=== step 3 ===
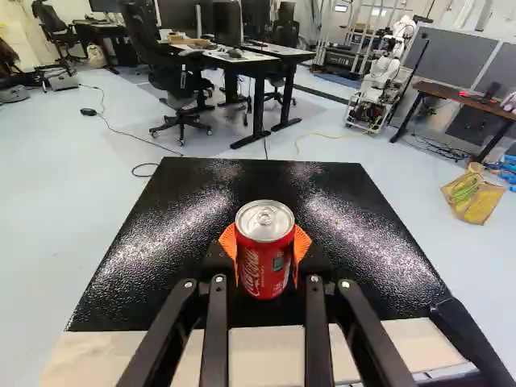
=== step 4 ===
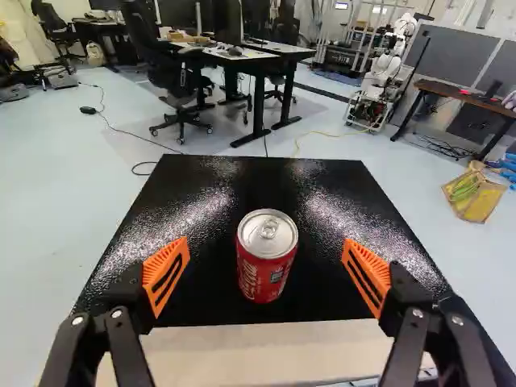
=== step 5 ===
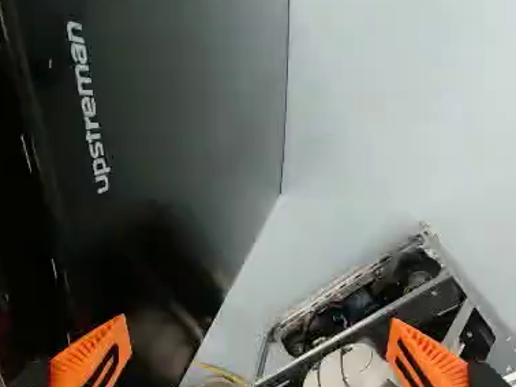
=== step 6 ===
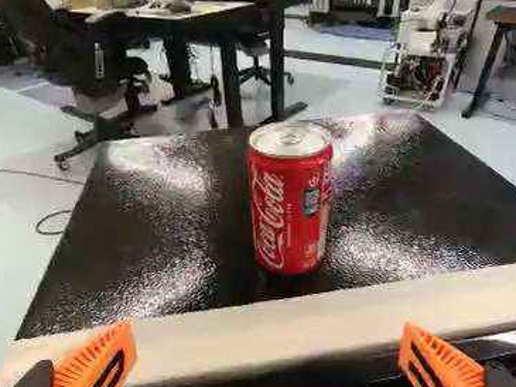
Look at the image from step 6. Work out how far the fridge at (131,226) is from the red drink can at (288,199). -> That's roughly 0.19 m.
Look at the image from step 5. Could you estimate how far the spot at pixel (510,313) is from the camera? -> I'd say 0.86 m.
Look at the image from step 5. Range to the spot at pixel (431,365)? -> Looks like 0.13 m.
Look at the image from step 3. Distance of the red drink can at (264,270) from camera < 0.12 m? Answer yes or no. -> No.
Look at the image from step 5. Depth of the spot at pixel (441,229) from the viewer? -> Roughly 0.85 m.
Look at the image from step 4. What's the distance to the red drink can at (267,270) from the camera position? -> I'd estimate 0.17 m.
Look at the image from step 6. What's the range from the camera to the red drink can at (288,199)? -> It's roughly 0.23 m from the lens.
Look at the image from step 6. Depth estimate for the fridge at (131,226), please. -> Close to 0.34 m.
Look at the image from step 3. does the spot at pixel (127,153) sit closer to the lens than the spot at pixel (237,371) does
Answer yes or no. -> No.
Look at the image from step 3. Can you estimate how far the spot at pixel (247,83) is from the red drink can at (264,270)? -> Roughly 4.44 m in a straight line.
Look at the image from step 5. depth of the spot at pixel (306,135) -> I'd estimate 0.86 m.
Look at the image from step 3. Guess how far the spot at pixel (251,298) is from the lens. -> About 0.24 m from the camera.
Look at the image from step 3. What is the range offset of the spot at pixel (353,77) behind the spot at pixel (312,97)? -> Estimated 0.90 m.
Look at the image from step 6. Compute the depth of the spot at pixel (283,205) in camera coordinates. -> 0.23 m or so.
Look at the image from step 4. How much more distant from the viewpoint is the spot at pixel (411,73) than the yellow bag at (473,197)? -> I'd say 0.80 m.
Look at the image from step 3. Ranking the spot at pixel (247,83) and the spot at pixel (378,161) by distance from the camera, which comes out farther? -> The spot at pixel (247,83) is the more distant one.
